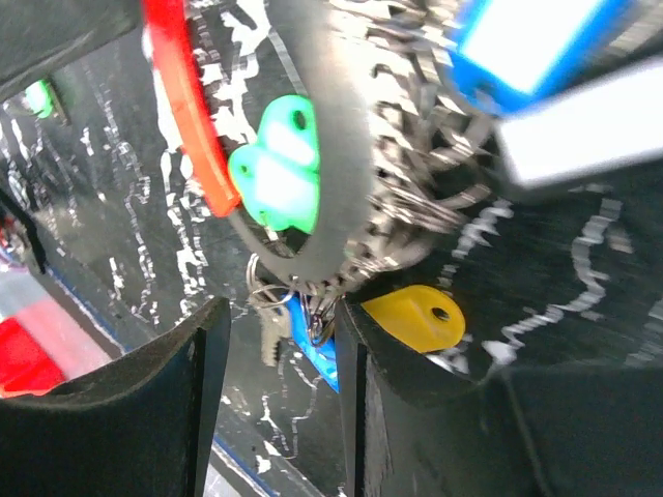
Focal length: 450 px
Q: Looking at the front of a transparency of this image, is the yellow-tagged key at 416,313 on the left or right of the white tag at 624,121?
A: Left
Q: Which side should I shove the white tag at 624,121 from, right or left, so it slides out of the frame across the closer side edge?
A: Left
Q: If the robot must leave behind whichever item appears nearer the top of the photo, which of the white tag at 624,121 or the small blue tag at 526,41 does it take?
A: The white tag
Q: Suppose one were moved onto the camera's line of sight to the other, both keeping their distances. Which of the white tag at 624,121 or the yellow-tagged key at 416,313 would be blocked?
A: The yellow-tagged key
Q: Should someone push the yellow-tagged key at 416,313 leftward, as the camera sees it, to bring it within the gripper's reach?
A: Yes
